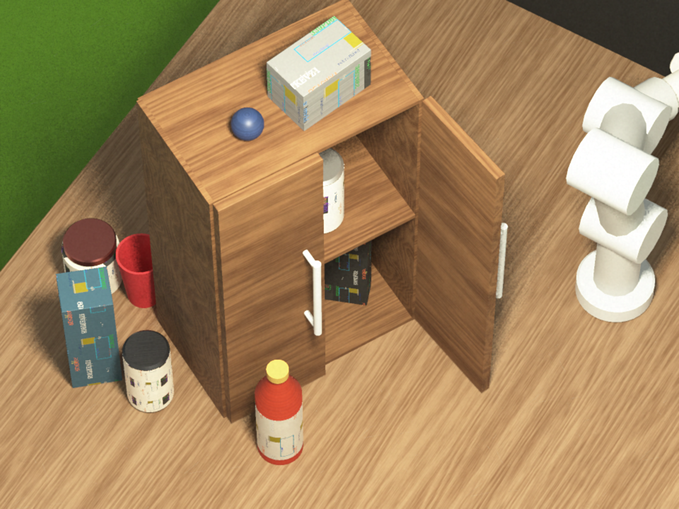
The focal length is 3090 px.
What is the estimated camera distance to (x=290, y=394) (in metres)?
4.17

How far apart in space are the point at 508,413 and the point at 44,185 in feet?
4.25

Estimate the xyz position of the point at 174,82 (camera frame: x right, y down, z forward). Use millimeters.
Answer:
(-214, -223, 3996)

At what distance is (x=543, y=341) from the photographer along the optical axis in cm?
440.7

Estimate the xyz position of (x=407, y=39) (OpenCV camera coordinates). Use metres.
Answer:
(0.103, -0.328, 4.704)

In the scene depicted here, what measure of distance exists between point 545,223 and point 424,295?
0.27 metres

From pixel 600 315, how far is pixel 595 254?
0.09m

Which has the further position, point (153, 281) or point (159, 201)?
point (153, 281)

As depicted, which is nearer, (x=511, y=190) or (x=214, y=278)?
(x=214, y=278)

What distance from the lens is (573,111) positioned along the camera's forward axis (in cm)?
462.9

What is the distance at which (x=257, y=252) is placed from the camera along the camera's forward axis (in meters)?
4.01

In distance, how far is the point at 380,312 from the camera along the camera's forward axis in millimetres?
4427

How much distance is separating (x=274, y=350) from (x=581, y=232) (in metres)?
0.46

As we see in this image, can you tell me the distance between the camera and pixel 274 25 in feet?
15.48

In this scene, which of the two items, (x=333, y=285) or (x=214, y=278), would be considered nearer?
(x=214, y=278)

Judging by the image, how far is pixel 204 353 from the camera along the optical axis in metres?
4.27

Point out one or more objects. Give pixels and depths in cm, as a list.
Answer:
- jar (92,248): 437.5 cm
- box (319,73): 390.9 cm

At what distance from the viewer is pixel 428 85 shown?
465.6 centimetres
